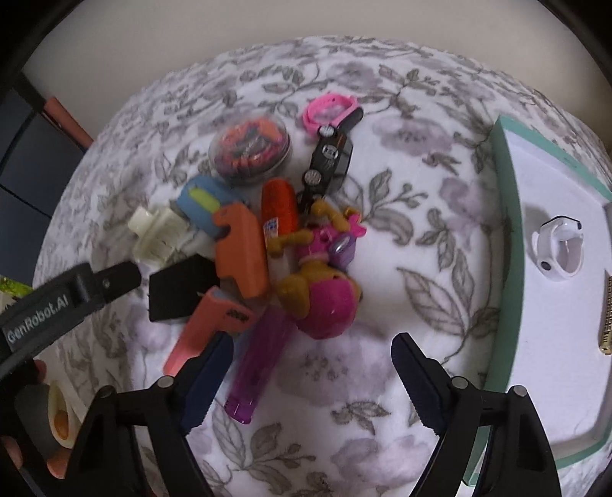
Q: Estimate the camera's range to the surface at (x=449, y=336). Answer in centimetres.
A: Its depth is about 12.5 centimetres.
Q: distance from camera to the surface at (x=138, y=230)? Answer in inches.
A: It's 6.7 inches away.
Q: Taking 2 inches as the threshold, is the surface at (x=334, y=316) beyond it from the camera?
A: Yep.
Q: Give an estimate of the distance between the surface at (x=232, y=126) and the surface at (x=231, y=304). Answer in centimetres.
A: That's roughly 16.1 centimetres.
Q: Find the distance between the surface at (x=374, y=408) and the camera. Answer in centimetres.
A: Its depth is about 12.1 centimetres.
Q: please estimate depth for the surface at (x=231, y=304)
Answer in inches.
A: Depth: 4.8 inches.
